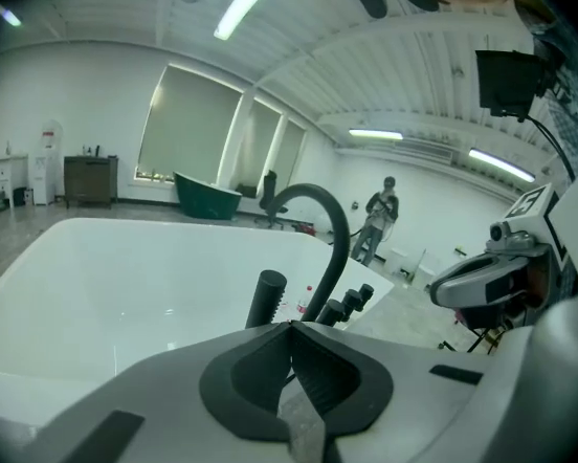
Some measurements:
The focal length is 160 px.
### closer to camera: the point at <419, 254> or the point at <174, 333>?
the point at <174, 333>

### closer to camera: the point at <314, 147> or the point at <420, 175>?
the point at <420, 175>

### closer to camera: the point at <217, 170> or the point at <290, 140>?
the point at <217, 170>

